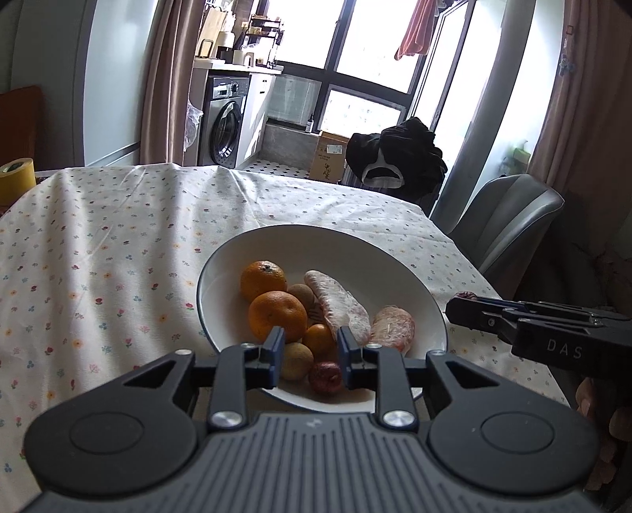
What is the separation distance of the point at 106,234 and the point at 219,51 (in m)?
2.07

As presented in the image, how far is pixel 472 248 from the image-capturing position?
115.6 cm

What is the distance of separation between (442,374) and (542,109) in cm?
139.6

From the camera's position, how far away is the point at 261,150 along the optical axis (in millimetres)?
2753

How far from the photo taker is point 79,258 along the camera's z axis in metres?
0.22

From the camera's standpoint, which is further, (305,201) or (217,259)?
(305,201)

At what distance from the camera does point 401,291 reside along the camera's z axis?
0.28 metres

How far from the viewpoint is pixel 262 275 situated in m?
0.23

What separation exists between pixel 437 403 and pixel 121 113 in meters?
1.17

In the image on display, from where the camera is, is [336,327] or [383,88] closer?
[336,327]

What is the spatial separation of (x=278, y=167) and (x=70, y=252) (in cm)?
255.7

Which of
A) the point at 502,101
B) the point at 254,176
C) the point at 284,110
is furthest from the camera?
the point at 284,110

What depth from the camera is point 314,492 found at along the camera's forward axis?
39 mm

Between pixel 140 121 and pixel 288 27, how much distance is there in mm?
2137

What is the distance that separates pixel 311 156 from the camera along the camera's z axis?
2639 millimetres

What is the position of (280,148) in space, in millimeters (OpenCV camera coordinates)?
(-311, -1114, 2711)

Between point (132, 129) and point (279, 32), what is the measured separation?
2007 millimetres

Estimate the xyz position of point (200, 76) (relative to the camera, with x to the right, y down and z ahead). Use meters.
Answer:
(-0.585, -0.980, 1.237)

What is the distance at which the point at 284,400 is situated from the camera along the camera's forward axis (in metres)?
0.15

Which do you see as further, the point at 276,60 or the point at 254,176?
the point at 276,60

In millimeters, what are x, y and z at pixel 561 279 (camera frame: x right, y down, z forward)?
(1146, 76, 985)

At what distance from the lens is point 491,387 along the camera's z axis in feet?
0.21

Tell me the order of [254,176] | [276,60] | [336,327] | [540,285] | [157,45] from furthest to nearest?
1. [276,60]
2. [540,285]
3. [157,45]
4. [254,176]
5. [336,327]
